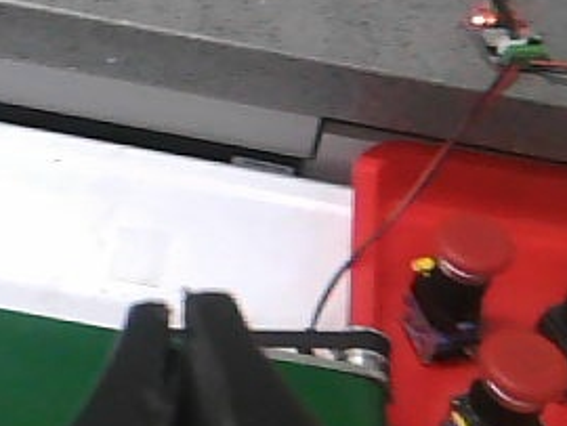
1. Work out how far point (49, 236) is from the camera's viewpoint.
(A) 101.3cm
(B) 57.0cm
(B)
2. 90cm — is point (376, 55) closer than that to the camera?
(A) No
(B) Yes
(B)
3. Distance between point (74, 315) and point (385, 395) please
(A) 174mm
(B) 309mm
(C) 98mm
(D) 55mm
(A)
